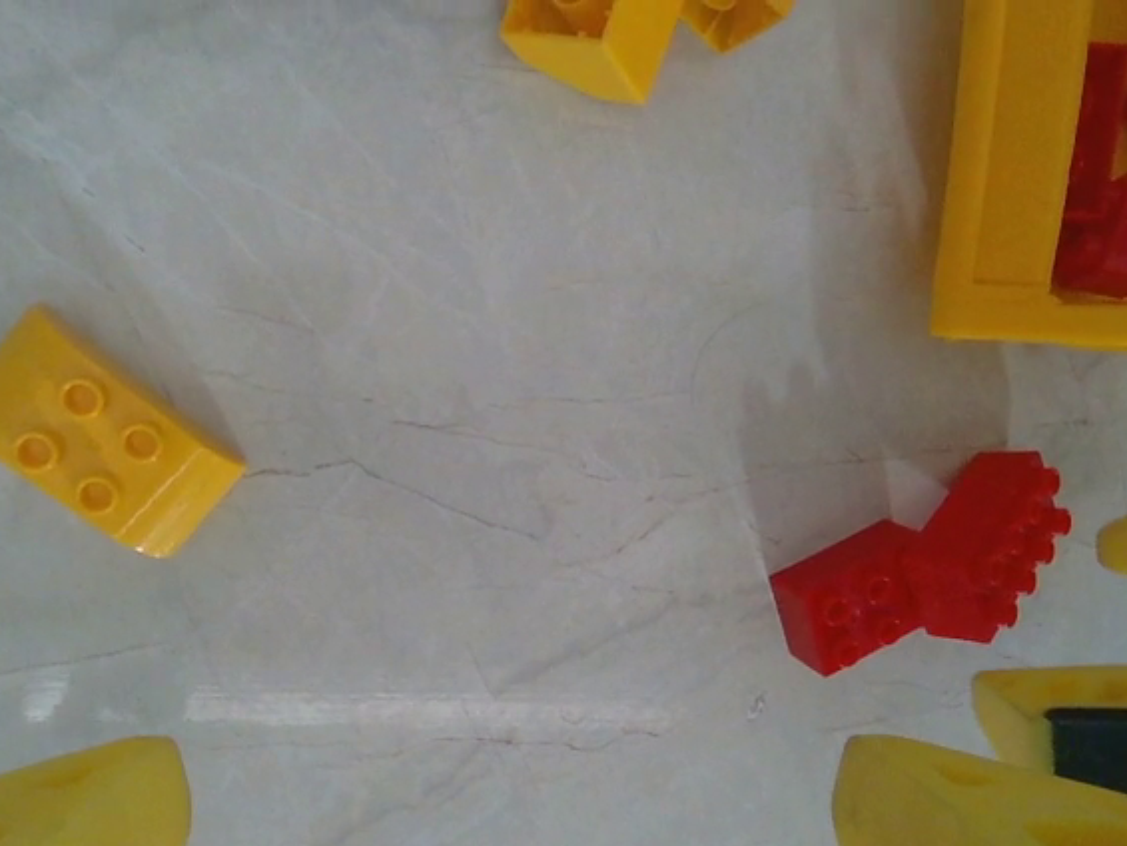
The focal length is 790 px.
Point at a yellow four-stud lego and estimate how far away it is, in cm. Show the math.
Position in the image: (100, 455)
Endpoints: (52, 495), (139, 383)
Span in the image = sqrt((139 - 52)^2 + (495 - 383)^2) = 142 px
Physical span: about 3.3 cm
Depth = focal length * physical span / span in the image = 790 * 3.3 / 142 = 18.4 cm
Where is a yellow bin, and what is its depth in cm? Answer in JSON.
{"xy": [1016, 180], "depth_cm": 20.9}
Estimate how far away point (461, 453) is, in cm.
22.5
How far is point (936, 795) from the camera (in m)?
0.073
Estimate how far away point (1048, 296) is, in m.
0.210
